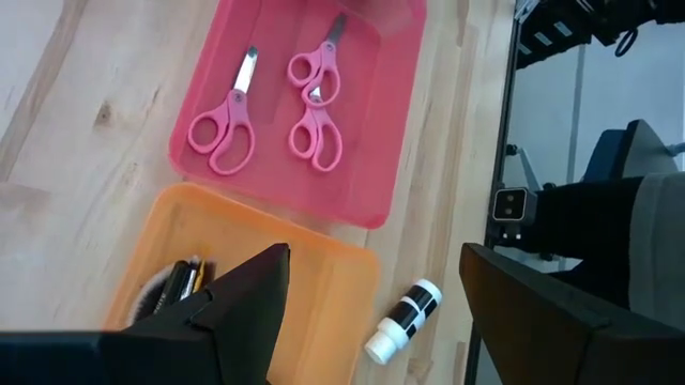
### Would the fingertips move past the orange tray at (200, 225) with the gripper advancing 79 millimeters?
Nope.

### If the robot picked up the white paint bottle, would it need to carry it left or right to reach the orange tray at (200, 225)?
Left.

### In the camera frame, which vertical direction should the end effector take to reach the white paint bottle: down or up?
Down.

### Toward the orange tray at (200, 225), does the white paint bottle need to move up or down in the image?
Up.

